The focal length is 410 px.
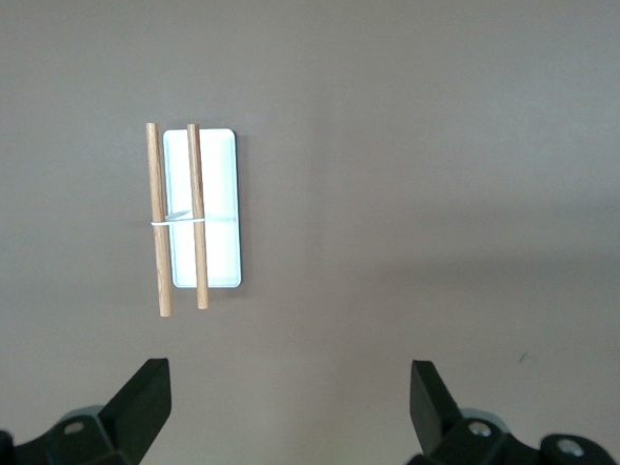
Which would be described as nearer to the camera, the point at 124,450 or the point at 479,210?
the point at 124,450

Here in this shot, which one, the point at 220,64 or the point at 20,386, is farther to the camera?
the point at 20,386

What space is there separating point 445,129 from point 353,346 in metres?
0.36

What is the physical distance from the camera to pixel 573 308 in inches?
24.81

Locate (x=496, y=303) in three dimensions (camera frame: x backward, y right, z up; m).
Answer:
(-0.633, 0.292, -0.111)

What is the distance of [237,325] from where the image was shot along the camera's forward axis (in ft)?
2.15

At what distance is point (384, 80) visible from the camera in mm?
591

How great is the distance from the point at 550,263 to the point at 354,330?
0.32 m

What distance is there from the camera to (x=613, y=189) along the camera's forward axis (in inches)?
23.69

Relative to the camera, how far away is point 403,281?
0.63 meters

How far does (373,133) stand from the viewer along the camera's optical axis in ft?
1.98

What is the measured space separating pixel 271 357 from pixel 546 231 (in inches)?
18.61

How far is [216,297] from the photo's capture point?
0.65m

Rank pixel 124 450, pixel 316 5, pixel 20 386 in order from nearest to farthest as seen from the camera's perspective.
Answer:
1. pixel 124 450
2. pixel 316 5
3. pixel 20 386

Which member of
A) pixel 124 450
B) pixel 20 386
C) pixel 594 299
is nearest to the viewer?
pixel 124 450

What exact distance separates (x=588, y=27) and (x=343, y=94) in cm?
36.1

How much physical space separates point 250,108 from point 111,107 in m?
0.21

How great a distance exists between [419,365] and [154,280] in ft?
1.91

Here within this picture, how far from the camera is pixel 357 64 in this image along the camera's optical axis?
59.0cm

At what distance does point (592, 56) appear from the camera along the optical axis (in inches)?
22.66

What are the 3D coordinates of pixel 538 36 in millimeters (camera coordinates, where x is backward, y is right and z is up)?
(-574, 328, 282)

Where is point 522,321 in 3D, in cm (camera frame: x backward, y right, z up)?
(-63.6, 33.6, -14.0)
